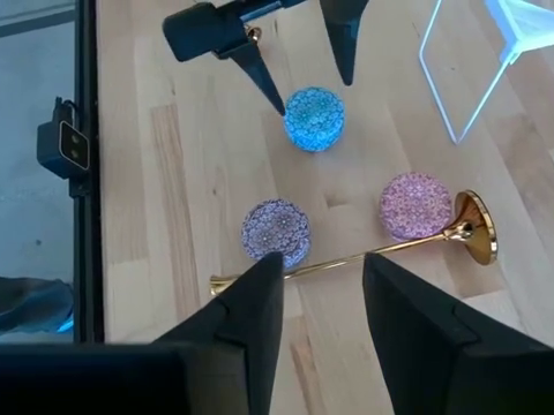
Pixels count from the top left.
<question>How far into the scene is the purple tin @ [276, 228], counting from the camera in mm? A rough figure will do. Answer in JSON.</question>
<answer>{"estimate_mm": 339}</answer>
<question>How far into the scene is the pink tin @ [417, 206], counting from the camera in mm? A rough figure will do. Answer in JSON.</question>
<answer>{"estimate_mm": 329}</answer>
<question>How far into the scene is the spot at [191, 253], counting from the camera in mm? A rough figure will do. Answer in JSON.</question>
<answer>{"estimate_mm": 380}</answer>
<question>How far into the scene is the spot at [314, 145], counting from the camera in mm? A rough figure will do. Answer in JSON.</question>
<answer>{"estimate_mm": 379}</answer>
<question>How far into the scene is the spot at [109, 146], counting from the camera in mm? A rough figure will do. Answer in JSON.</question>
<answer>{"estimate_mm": 438}</answer>
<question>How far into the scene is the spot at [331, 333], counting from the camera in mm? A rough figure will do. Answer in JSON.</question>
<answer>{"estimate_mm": 337}</answer>
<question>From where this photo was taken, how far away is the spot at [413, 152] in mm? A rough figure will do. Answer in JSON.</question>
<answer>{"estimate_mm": 390}</answer>
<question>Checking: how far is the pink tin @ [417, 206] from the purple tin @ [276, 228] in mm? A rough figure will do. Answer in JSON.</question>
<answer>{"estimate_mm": 127}</answer>
